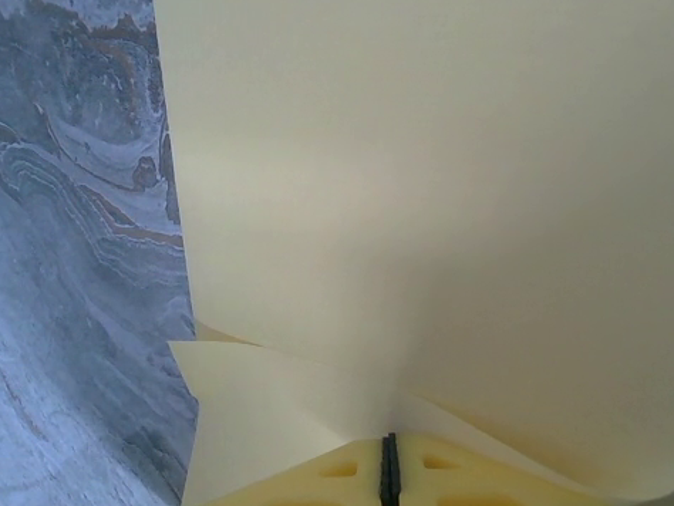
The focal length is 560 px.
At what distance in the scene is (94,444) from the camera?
0.177 meters

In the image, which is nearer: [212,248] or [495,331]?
[495,331]

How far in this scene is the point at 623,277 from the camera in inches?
2.49

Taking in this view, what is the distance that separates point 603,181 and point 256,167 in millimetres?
58

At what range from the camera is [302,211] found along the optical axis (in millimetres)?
94

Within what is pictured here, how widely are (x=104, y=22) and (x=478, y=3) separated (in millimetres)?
83

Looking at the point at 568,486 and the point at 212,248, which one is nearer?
the point at 568,486

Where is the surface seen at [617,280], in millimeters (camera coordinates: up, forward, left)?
(-3, 64, -34)

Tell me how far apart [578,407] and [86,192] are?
12.0 centimetres

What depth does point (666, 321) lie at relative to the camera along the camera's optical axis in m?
0.061

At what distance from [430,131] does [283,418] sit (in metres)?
0.066

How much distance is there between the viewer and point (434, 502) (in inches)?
2.68

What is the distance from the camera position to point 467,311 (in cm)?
7.8

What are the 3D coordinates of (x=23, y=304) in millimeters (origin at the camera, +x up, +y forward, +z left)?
(-16, 184, 99)

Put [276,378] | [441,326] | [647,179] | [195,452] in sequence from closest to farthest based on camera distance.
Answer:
1. [647,179]
2. [441,326]
3. [276,378]
4. [195,452]

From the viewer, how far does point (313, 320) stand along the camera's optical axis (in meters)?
0.099

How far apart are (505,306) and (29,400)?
0.618ft

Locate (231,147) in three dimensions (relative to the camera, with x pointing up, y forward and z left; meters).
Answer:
(0.019, 0.102, 0.019)

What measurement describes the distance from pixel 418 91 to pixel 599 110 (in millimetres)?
24

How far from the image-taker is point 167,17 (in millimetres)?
104

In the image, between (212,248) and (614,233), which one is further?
(212,248)

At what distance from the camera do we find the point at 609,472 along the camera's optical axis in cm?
7.1

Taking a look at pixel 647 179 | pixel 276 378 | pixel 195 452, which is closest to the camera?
pixel 647 179
